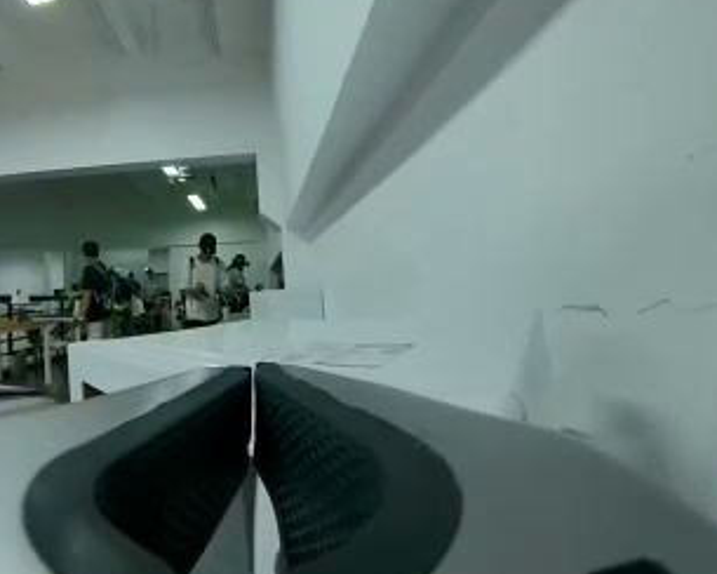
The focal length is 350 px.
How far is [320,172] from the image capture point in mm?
1360

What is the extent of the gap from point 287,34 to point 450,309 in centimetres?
138.8

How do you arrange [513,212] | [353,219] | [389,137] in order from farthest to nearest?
1. [353,219]
2. [389,137]
3. [513,212]

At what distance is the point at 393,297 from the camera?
1.118 meters

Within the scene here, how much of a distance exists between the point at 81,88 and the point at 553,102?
344.5 cm

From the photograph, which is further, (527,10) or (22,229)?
(22,229)

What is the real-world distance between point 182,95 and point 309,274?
5.961 feet

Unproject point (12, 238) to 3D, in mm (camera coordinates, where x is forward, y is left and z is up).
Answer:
(3272, 4415, 357)

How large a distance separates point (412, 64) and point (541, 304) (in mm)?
526

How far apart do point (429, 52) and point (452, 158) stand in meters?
0.221

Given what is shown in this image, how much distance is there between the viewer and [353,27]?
0.567m

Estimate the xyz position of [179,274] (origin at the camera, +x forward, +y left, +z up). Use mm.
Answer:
(3931, 2094, 81)

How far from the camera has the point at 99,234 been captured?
3.650m

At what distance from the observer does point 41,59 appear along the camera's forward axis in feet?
6.499

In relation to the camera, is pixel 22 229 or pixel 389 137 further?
pixel 22 229

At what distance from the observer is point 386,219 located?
3.521ft

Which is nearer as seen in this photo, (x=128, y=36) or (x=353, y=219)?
(x=353, y=219)

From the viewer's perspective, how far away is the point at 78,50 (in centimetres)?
205.2

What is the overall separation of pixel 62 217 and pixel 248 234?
8.169 ft

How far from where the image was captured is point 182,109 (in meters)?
2.392

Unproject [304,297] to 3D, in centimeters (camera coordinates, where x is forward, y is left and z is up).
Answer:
(218.0, 31.9, -6.9)

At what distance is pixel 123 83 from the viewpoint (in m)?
2.242

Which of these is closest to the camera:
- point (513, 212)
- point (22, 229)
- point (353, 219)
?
point (513, 212)
